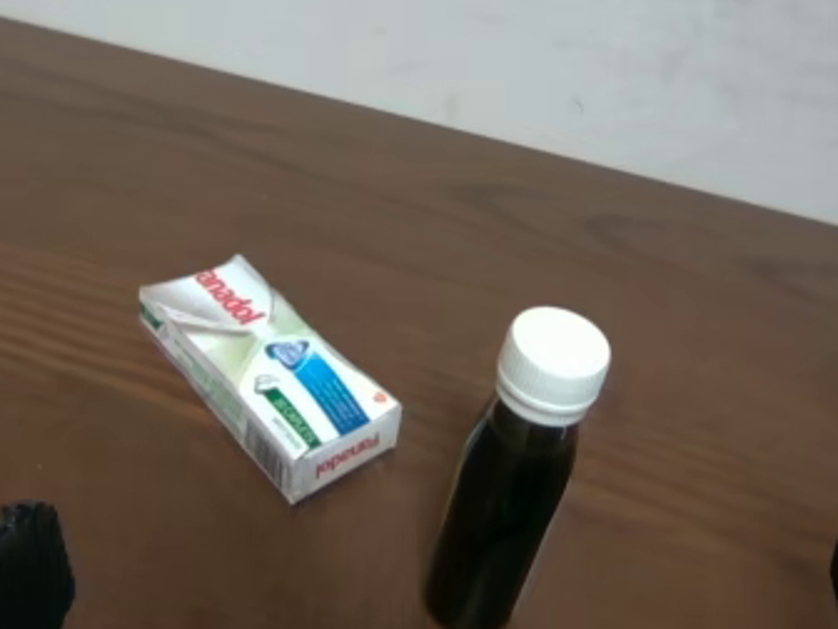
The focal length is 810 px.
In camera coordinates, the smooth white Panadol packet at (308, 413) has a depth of 295 mm.
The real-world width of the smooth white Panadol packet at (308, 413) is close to 49 mm.
